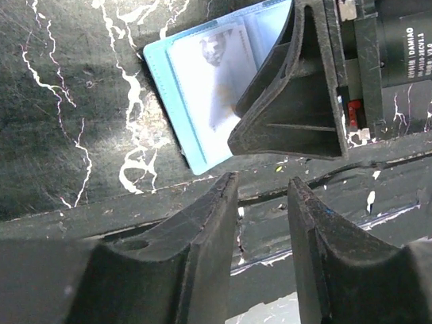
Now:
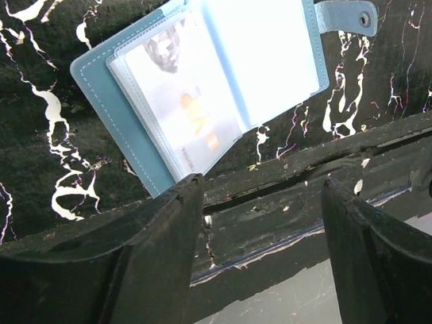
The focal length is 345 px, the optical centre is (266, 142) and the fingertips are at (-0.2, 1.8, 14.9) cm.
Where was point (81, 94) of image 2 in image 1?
[155, 81]
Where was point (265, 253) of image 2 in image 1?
[288, 254]
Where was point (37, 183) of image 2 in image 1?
[112, 153]
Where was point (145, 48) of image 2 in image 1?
[198, 45]
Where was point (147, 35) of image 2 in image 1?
[200, 35]
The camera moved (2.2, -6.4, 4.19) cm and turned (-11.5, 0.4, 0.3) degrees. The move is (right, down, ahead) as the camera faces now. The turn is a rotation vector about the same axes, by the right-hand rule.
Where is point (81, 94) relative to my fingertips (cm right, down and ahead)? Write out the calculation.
Match in image 1: (155, 81)
Lens distortion: small
With the camera's turn undone = (155, 81) rotated by (11.5, -0.4, -0.3) degrees = (145, 6)
Parallax in y = 6 − 94 = -88 px
Pixels from centre = 6 − 142 = -136 px
Depth = (focal length × move down − pixels from centre × move ahead) ÷ parallax = (345 × (-6.4) − (-136) × 4.19) ÷ (-88) = (-2208 − (-569.84)) ÷ (-88) = -1638.16 ÷ (-88) = 18.6 cm
Right of the camera = (x − centre x) × depth ÷ focal length = (81 − 266) × 18.6 ÷ 345 = -10.0 cm
Down from the camera = (y − centre y) × depth ÷ focal length = (94 − 142) × 18.6 ÷ 345 = -2.6 cm
From the fingertips = (right, down, depth) − fingertips = (-10.0, -2.6, 18.6) − (-0.2, 1.8, 14.9) = (-9.8, -4.4, 3.7) cm
If I closed now, would that point be between the fingertips? no
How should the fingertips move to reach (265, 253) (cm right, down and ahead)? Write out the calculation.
Match in image 1: (288, 254)
Lens distortion: small
With the camera's turn undone = (288, 254) rotated by (11.5, -0.4, -0.3) degrees = (285, 181)
Parallax in y = 181 − 253 = -72 px
Pixels from centre = 181 − 142 = 39 px
Depth = (focal length × move down − pixels from centre × move ahead) ÷ parallax = (345 × (-6.4) − 39 × 4.19) ÷ (-72) = (-2208 − 163.41) ÷ (-72) = -2371.41 ÷ (-72) = 32.9 cm
Right of the camera = (x − centre x) × depth ÷ focal length = (265 − 266) × 32.9 ÷ 345 = -0.1 cm
Down from the camera = (y − centre y) × depth ÷ focal length = (253 − 142) × 32.9 ÷ 345 = 10.6 cm
From the fingertips = (right, down, depth) − fingertips = (-0.1, 10.6, 32.9) − (-0.2, 1.8, 14.9) = (0.1, 8.8, 18.0) cm
If I closed now, would that point be between the fingertips? no
